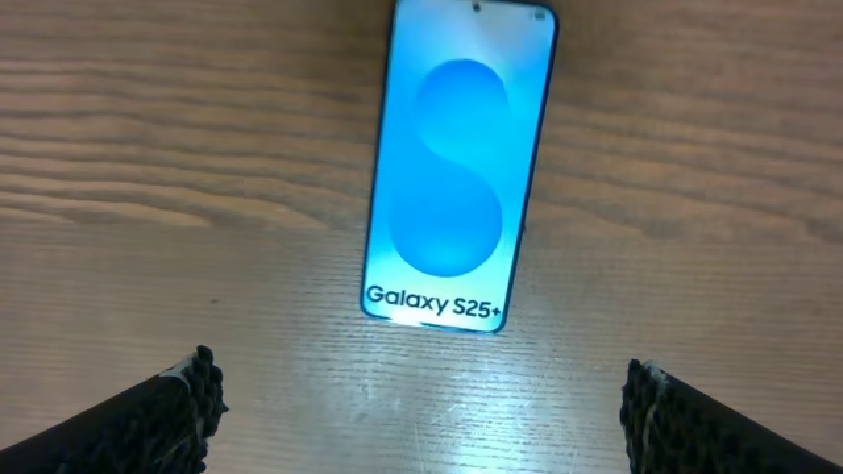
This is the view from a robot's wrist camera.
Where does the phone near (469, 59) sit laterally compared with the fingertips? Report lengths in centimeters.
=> Approximately 2.0 cm to the right.
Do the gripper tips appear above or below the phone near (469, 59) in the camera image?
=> The gripper tips appear below the phone near (469, 59) in the camera image.
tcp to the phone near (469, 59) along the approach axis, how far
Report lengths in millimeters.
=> Approximately 137 mm.
